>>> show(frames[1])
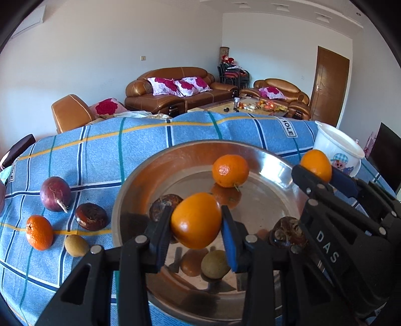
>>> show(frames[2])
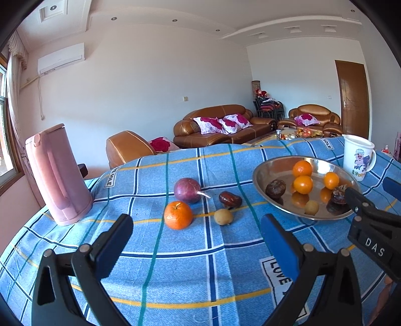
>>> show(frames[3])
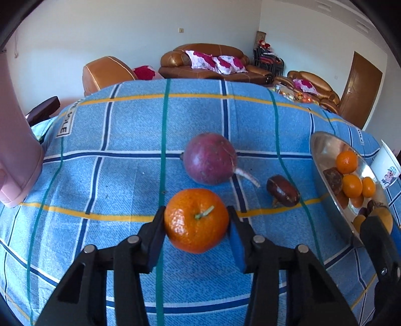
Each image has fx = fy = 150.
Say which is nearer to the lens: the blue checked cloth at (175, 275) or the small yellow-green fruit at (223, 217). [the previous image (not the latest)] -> blue checked cloth
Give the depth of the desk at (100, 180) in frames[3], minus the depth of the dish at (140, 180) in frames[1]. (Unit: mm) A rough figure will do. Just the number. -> -27
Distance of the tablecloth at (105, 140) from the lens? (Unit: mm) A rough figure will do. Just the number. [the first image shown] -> 211
